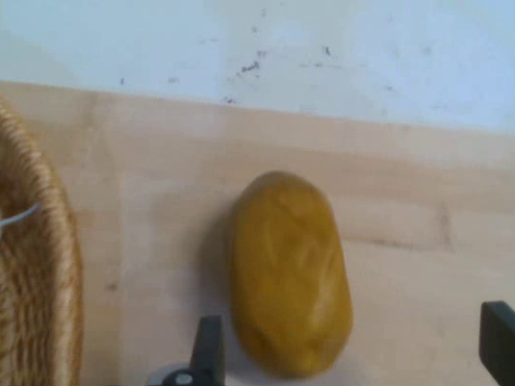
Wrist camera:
The yellow-brown potato-shaped vegetable seen at <292, 313> appears at a camera distance of two hundred twenty-six millimetres.
To grasp the yellow-brown potato-shaped vegetable seen at <292, 313>, the gripper must open about forty-seven millimetres.
The real-world length of the yellow-brown potato-shaped vegetable seen at <292, 313> comes to approximately eighty-nine millimetres.
From the yellow-brown potato-shaped vegetable seen at <292, 313> to the basket seen at <7, 322> it is one hundred thirty-five millimetres.
